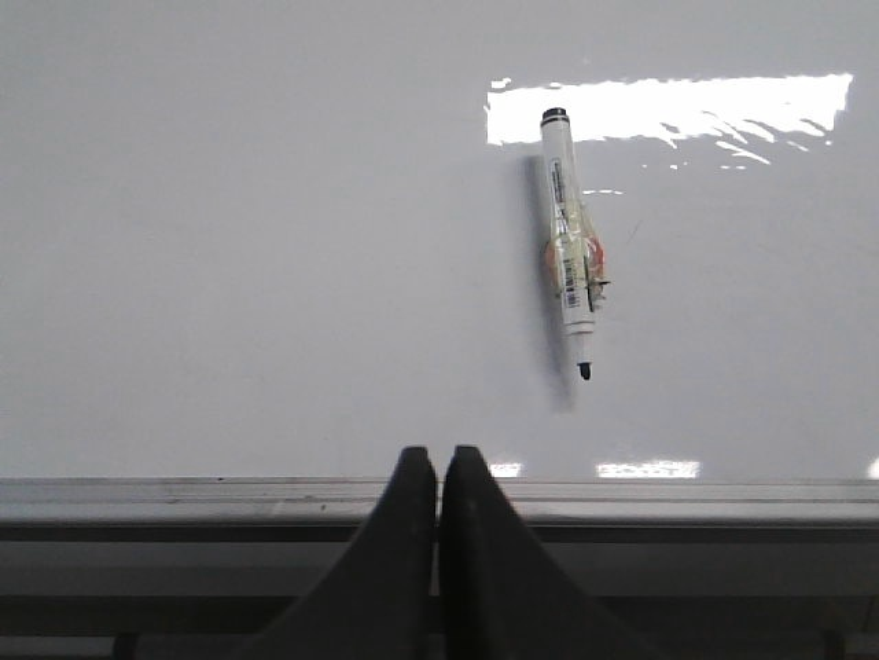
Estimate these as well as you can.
### Which way to the marker from the tool tip, left or right?
right

### Camera distance of the marker, in metres?
0.32m

